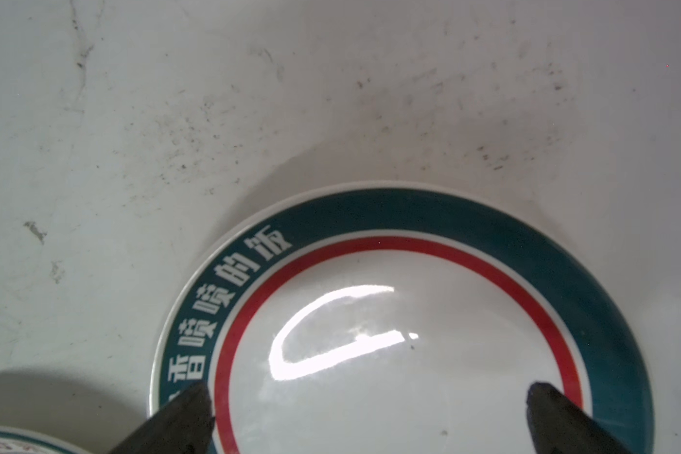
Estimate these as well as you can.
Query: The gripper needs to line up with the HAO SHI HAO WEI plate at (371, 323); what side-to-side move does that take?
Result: 3 millimeters to the right.
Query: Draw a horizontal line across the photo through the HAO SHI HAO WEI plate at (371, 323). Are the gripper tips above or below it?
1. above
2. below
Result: 2
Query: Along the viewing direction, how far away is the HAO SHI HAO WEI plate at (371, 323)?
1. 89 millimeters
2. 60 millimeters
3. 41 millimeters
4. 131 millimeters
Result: 4
